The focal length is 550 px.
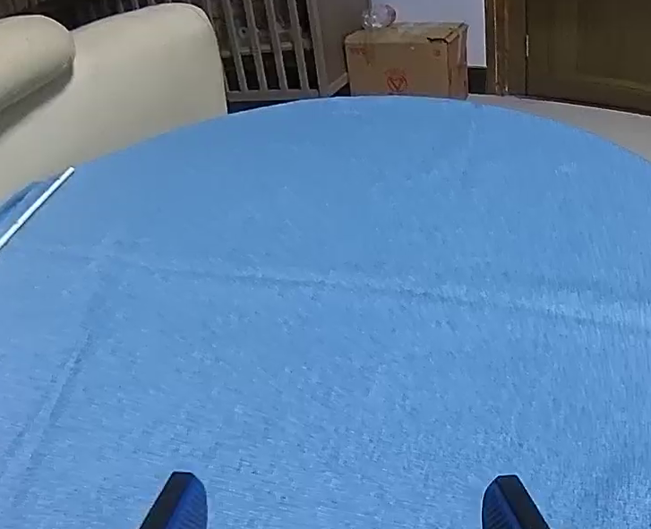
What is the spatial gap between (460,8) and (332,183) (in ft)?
7.14

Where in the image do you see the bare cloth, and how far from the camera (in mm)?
(330, 288), 408 mm

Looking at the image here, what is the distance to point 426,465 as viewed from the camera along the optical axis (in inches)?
10.73

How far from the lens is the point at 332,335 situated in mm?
366

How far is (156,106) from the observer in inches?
34.74

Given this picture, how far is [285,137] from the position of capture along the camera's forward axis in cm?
67.7

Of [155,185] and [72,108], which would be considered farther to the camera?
[72,108]

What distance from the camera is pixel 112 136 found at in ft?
2.65

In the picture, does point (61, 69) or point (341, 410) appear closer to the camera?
point (341, 410)

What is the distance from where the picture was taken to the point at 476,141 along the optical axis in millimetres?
604

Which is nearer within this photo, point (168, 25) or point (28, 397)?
point (28, 397)

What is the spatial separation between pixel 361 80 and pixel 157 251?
1923 millimetres

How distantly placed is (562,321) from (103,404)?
1.033 ft

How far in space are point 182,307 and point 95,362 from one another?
80 mm

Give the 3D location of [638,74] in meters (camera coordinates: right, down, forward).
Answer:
(1.434, -0.932, 2.172)

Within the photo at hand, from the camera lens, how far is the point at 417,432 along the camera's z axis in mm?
290

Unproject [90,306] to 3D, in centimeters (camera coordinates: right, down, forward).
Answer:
(-19.9, 3.2, 43.8)

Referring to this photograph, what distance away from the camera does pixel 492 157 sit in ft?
1.86
